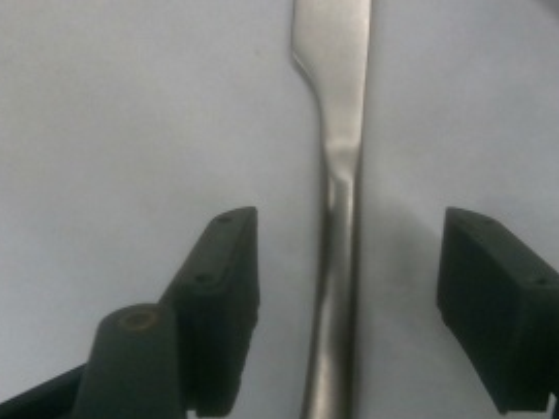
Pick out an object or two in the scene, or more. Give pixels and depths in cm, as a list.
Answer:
- knife (333,170): 12.4 cm

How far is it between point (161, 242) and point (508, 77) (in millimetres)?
108

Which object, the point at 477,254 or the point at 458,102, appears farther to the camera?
the point at 458,102

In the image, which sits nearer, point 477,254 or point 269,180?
point 477,254

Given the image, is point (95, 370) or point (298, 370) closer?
point (95, 370)

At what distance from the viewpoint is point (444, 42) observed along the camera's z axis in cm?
11.9

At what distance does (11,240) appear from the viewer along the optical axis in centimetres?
14.1

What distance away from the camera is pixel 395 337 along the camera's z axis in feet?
0.408

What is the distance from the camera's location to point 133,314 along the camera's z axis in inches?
2.69

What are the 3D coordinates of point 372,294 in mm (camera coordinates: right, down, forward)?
(26, 24, 125)

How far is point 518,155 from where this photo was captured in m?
0.117

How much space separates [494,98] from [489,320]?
0.069 metres

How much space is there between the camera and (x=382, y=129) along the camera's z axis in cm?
12.3

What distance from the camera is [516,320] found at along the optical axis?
0.067m

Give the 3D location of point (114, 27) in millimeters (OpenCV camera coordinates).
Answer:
(-48, -53, 134)

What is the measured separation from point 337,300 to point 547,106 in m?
0.077

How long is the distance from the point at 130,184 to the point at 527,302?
10.9cm

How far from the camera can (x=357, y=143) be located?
123mm
